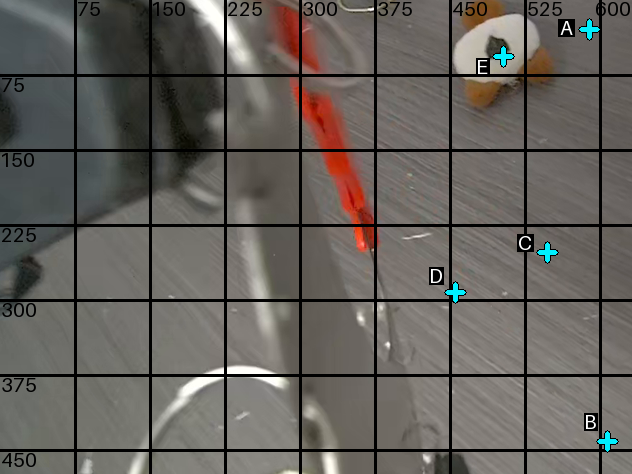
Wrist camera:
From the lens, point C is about 37.9 centimetres away.
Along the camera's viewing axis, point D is 39.9 centimetres out.
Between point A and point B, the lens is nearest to point B.
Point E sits 43.9 centimetres from the camera.
